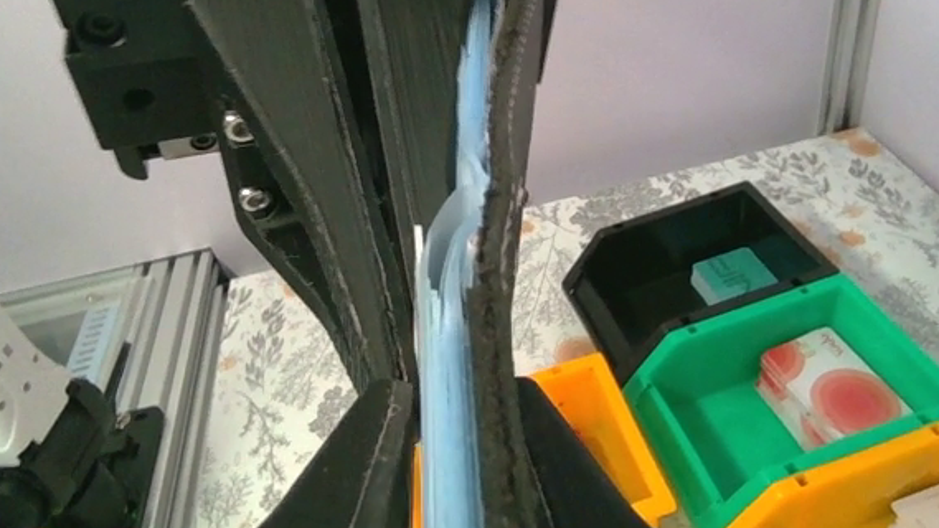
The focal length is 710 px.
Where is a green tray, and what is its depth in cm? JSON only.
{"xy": [728, 452], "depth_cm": 50.4}
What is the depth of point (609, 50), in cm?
71.8
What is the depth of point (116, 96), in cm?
14.5
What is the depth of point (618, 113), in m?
0.763
